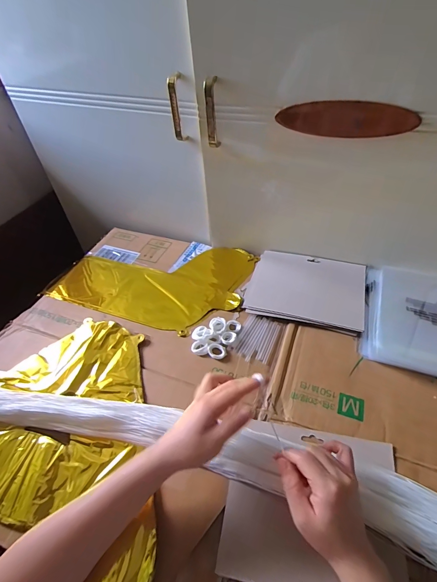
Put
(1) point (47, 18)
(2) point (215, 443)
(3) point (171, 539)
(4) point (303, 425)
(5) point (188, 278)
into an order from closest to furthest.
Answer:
(2) point (215, 443) < (3) point (171, 539) < (4) point (303, 425) < (5) point (188, 278) < (1) point (47, 18)

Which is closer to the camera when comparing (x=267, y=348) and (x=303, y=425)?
(x=303, y=425)

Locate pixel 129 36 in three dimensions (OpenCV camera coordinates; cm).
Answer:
(-36.9, -105.3, 132.2)

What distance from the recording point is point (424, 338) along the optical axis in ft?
1.645

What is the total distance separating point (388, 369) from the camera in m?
0.483

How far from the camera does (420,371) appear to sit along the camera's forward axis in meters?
0.474

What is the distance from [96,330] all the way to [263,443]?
0.329 meters

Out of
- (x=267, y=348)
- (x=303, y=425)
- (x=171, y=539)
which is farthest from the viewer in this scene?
(x=267, y=348)

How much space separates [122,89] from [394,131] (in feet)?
4.448

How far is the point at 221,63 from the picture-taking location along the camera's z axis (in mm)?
511

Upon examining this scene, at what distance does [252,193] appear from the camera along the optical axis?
2.104ft

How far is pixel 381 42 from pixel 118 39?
1.168 metres

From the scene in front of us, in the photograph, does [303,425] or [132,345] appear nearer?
[303,425]

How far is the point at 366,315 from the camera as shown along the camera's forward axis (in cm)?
53.8

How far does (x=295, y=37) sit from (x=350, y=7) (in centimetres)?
10.2

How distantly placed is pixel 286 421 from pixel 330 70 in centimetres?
59.5

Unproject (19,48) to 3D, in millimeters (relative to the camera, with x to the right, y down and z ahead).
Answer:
(-629, -769, 1011)

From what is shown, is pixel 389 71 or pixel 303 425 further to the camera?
pixel 389 71

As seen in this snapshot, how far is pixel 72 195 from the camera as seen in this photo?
3.127ft

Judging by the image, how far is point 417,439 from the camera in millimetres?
412

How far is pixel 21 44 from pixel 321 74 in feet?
3.274

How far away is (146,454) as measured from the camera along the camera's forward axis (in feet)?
1.114

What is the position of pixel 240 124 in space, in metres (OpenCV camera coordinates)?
(0.038, -0.281, 0.539)
